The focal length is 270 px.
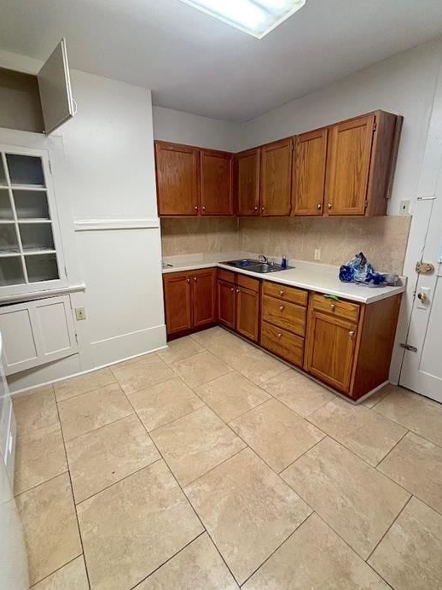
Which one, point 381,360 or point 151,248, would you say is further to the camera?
point 151,248

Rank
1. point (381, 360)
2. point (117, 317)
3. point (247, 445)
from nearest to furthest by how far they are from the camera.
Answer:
point (247, 445)
point (381, 360)
point (117, 317)

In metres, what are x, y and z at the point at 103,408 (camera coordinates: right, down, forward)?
(-0.93, 0.89, 2.14)

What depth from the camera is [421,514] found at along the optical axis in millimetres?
1425

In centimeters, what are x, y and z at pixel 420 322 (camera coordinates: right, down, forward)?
(158, 21, 222)

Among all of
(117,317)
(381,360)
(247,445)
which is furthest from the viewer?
(117,317)

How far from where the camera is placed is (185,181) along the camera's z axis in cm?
302

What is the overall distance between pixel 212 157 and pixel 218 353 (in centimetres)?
226

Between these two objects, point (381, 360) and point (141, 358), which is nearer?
point (381, 360)

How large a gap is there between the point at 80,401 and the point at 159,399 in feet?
2.11

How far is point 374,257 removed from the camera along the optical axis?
2.43m

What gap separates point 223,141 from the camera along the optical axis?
3.55 metres

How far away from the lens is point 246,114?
325cm

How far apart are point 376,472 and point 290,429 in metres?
0.53

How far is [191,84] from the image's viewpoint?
243 cm

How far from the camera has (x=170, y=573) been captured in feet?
3.88

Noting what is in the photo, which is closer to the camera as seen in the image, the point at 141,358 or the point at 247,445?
the point at 247,445

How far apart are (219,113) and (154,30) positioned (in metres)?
1.66

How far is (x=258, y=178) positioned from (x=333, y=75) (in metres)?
1.08

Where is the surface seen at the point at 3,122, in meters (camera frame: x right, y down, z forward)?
(-1.72, -1.37, 2.06)

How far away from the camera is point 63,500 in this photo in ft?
4.78

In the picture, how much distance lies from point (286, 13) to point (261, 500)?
267cm

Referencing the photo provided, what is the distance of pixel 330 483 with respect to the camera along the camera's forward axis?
157cm
